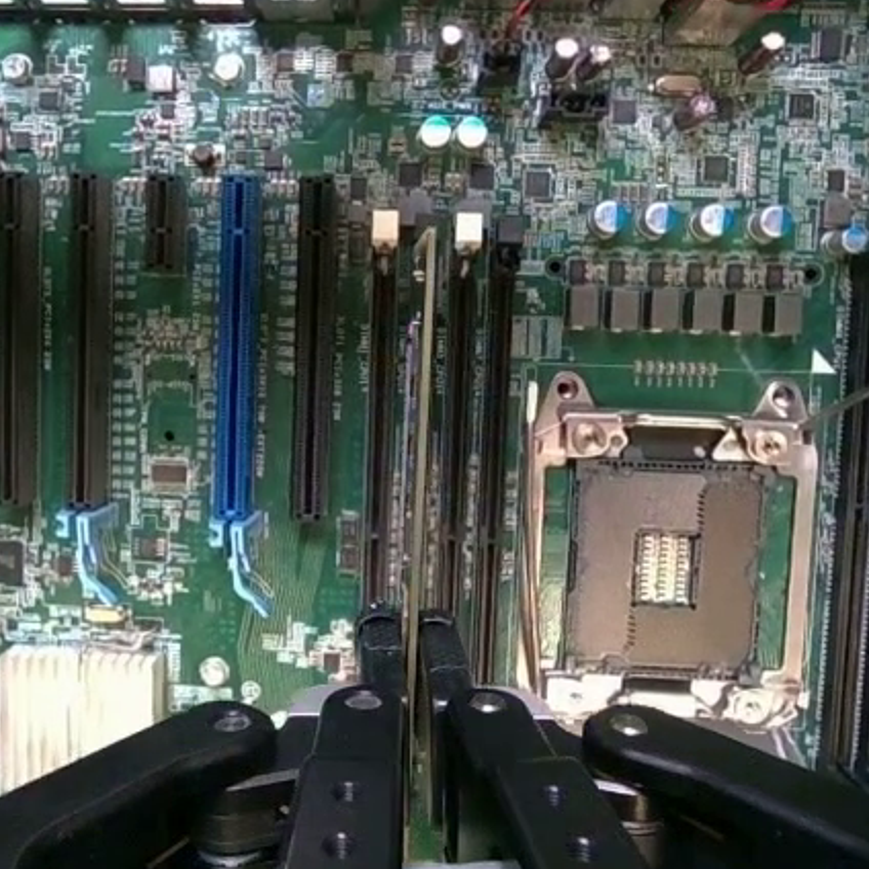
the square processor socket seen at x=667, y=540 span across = 1.9 in
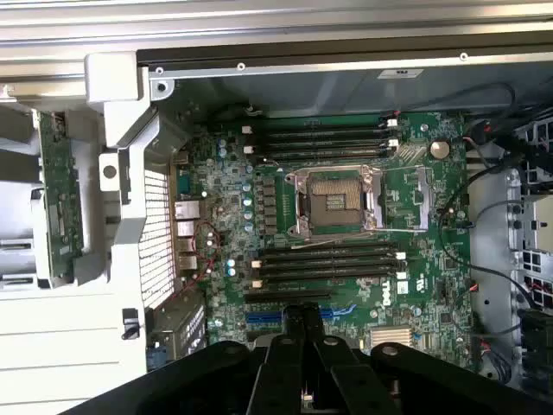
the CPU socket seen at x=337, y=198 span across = 3.3 in
